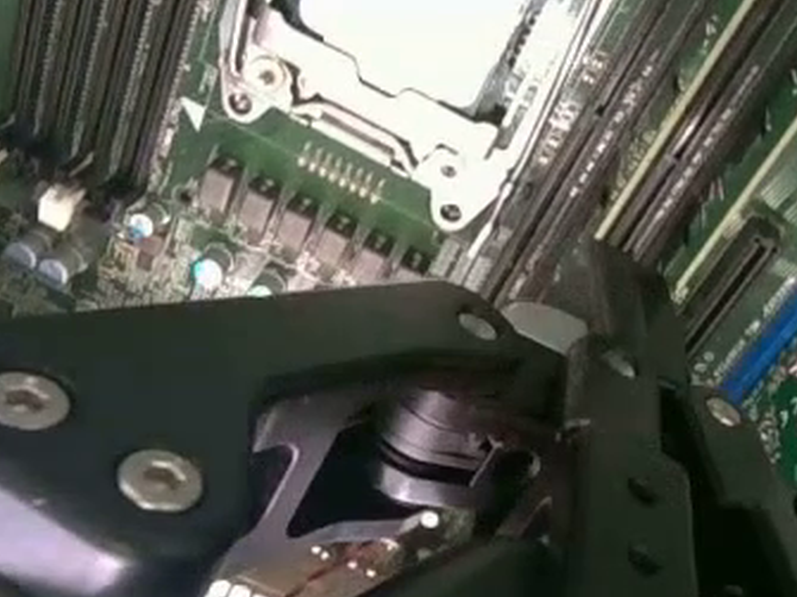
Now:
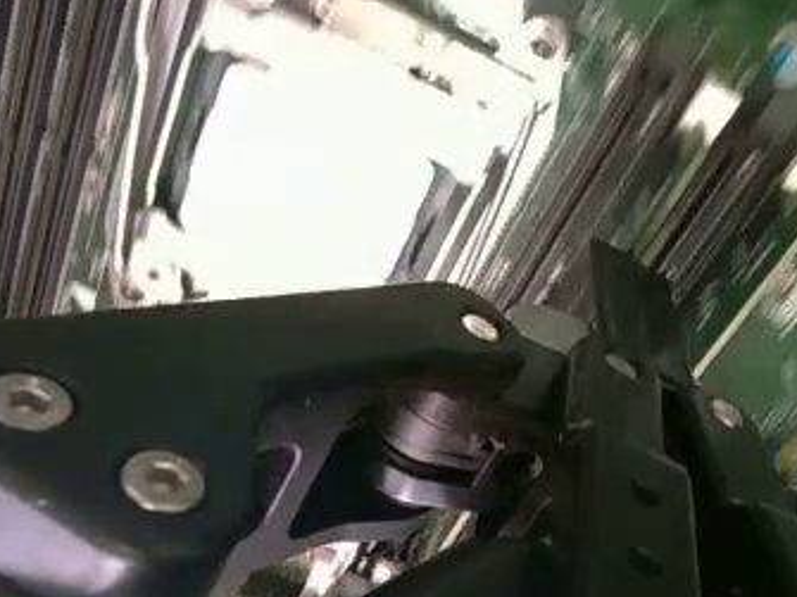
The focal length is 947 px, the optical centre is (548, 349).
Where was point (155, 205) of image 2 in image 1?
[272, 7]
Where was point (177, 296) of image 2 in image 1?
[286, 101]
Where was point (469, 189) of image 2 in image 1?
out of view
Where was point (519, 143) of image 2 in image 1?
out of view
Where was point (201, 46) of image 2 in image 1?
out of view
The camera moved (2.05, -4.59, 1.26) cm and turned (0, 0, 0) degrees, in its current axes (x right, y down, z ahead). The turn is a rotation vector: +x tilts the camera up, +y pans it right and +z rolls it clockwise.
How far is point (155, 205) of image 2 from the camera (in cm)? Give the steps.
Match in image 1: (272, 7)
Lens distortion: small
Corrected for the turn = (272, 7) rotated by (0, 0, 0) degrees = (272, 7)
Parallax in y = 7 − 205 = -198 px
Pixels from centre = 7 − 349 = -342 px
Depth = (focal length × move down − pixels from centre × move ahead) ÷ parallax = (947 × (-4.59) − (-342) × 1.26) ÷ (-198) = (-4346.73 − (-430.92)) ÷ (-198) = -3915.81 ÷ (-198) = 19.8 cm
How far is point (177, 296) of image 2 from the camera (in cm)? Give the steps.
Match in image 1: (286, 101)
Lens distortion: small
Corrected for the turn = (286, 101) rotated by (0, 0, 0) degrees = (286, 101)
Parallax in y = 101 − 296 = -195 px
Pixels from centre = 101 − 349 = -248 px
Depth = (focal length × move down − pixels from centre × move ahead) ÷ parallax = (947 × (-4.59) − (-248) × 1.26) ÷ (-195) = (-4346.73 − (-312.48)) ÷ (-195) = -4034.25 ÷ (-195) = 20.7 cm
